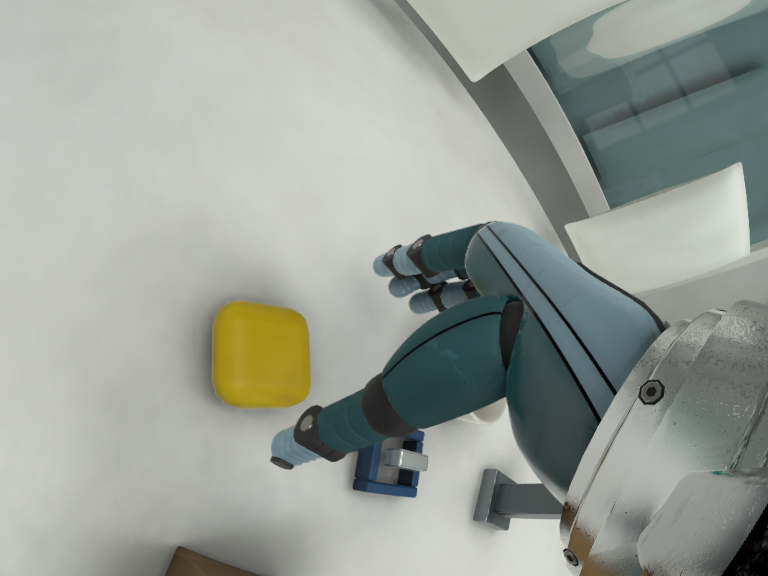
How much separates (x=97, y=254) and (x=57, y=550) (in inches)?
5.56

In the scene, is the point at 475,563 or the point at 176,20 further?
the point at 475,563

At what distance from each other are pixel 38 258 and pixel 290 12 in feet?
1.07

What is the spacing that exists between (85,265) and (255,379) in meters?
0.10

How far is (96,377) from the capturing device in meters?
0.13

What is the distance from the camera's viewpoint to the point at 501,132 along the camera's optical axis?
1078mm

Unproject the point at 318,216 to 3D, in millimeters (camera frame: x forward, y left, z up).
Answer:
(260, 46, 51)

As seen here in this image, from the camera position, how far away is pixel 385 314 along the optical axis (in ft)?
0.93

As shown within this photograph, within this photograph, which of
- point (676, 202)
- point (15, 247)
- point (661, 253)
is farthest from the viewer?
point (661, 253)

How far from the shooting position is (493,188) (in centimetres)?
53.5

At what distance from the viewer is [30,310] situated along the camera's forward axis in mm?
113

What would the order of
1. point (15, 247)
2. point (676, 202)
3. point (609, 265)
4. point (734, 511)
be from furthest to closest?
point (609, 265)
point (676, 202)
point (15, 247)
point (734, 511)

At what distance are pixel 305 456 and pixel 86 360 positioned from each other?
112 mm

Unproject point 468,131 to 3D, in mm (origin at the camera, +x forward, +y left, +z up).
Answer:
(533, -130, 241)

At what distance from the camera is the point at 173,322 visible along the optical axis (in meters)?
0.17

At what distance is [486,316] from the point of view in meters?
0.08

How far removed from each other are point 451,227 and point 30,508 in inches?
16.35

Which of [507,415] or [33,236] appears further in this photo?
[507,415]

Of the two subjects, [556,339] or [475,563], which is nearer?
[556,339]

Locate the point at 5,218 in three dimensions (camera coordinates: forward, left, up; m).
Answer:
(0.108, 0.176, 0.032)

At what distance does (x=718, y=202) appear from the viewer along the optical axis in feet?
1.38

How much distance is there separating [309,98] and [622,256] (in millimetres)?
561

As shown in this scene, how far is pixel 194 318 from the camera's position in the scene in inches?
6.93
